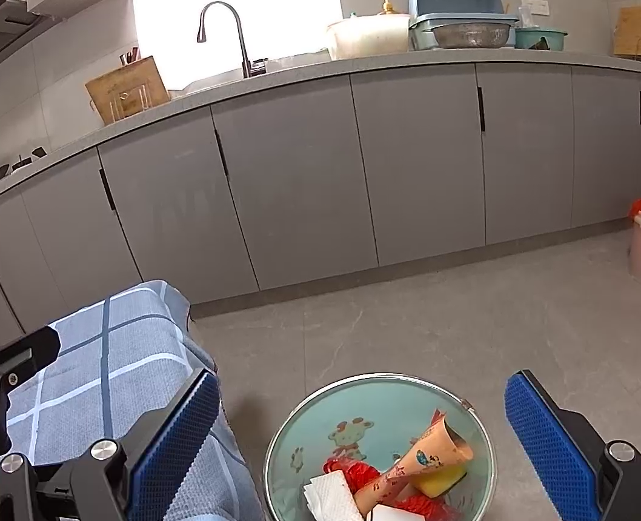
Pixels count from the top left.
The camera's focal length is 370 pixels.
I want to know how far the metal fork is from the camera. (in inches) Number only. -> metal fork not found
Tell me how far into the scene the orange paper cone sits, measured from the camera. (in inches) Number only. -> 12.4
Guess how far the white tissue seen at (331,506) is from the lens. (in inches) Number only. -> 13.4
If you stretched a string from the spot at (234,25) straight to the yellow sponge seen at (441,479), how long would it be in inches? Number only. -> 66.8
